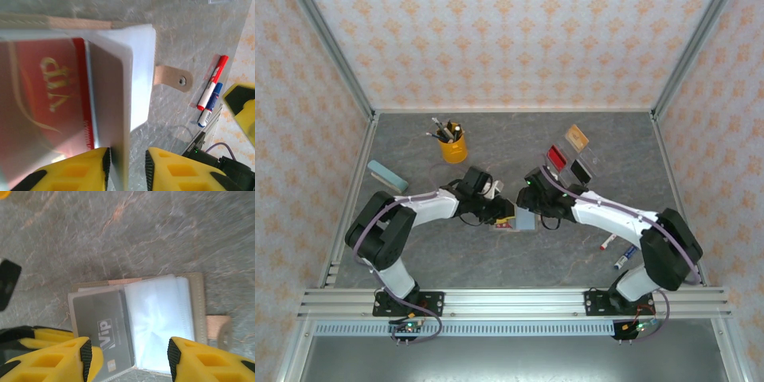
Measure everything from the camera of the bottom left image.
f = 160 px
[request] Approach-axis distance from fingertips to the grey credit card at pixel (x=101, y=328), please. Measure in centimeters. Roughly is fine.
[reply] 5 cm
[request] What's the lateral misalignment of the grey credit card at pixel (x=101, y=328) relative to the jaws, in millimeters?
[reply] 26 mm to the left
